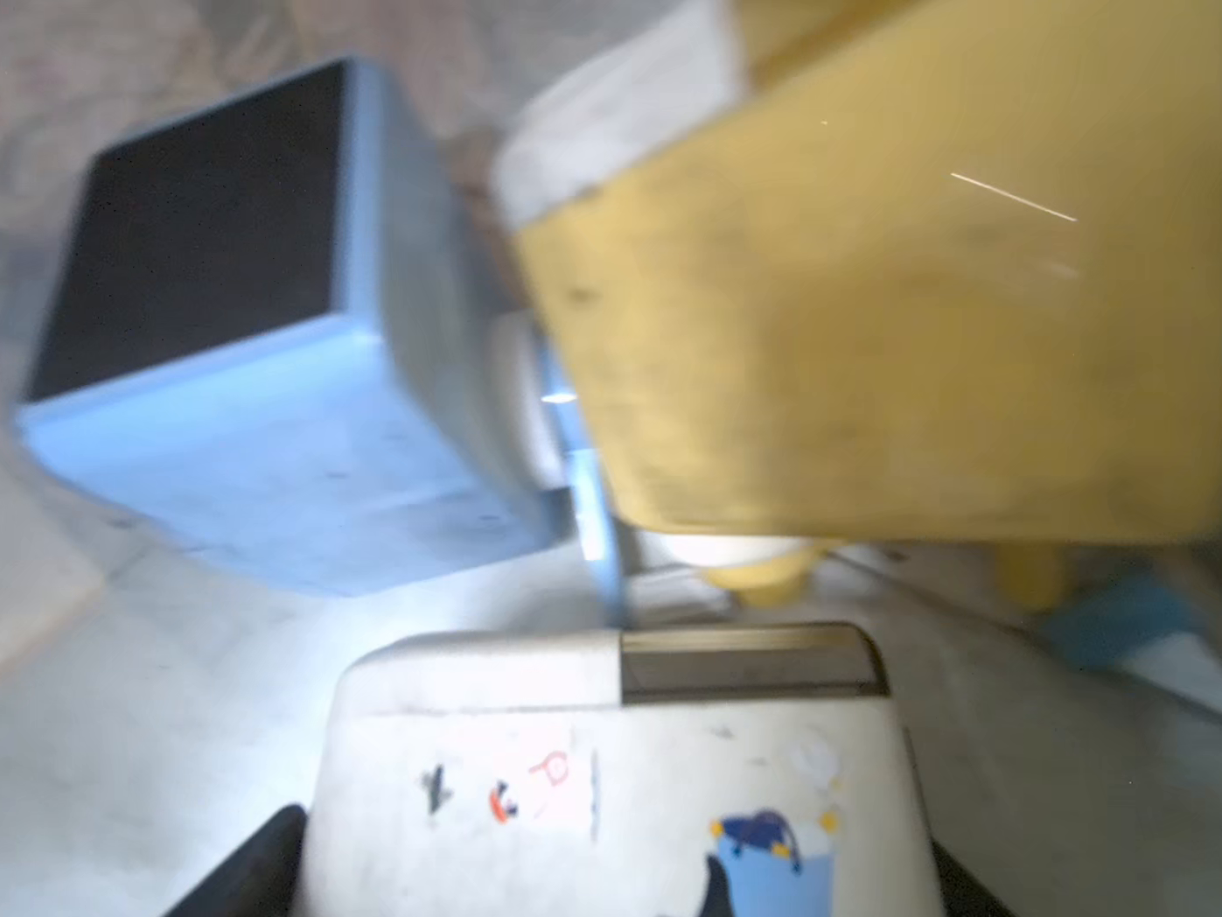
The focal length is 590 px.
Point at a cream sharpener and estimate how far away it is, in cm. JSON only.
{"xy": [598, 865], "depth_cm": 6.4}
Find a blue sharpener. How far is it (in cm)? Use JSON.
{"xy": [279, 437], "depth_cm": 7.9}
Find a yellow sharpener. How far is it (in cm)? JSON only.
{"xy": [897, 319], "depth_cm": 6.6}
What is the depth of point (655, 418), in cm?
8.3
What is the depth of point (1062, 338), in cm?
6.1
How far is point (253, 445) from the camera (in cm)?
7.9
